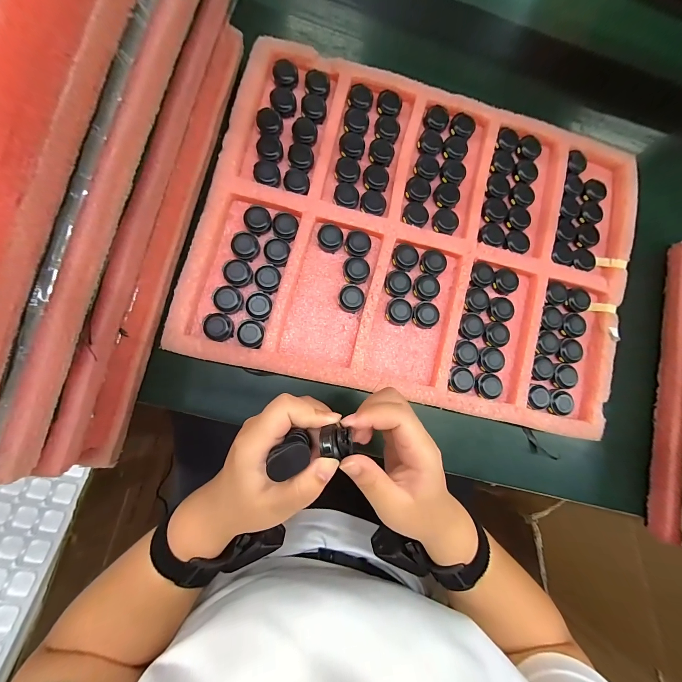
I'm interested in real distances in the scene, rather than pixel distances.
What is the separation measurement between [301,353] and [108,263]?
18.2 cm

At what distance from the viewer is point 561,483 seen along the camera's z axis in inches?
14.50

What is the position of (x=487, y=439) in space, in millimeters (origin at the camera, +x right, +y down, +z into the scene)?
(181, 122, 357)

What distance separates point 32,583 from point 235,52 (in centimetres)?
83.2

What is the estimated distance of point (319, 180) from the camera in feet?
1.080

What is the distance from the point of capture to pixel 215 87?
0.305 m

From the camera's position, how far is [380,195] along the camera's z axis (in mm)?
339

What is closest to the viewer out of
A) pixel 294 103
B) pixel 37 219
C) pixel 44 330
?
pixel 37 219

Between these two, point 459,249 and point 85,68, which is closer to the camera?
point 85,68

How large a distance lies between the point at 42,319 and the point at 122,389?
0.412 ft

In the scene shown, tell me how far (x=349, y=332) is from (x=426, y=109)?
0.289m

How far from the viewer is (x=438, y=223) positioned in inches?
13.46

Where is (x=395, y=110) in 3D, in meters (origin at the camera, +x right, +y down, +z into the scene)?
(0.067, -0.281, 0.353)

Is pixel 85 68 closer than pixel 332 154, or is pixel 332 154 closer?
pixel 85 68

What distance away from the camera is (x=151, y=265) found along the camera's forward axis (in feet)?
0.928

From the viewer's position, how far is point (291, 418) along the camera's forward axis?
0.655ft

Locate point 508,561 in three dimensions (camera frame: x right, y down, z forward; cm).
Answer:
(16.9, 22.1, 29.1)

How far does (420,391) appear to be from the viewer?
31.9cm

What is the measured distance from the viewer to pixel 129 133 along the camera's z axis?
0.202 meters

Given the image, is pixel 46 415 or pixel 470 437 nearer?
pixel 46 415

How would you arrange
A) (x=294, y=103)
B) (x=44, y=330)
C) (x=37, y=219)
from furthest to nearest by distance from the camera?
1. (x=294, y=103)
2. (x=44, y=330)
3. (x=37, y=219)

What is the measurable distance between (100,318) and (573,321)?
480 millimetres

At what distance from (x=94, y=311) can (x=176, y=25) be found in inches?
8.71
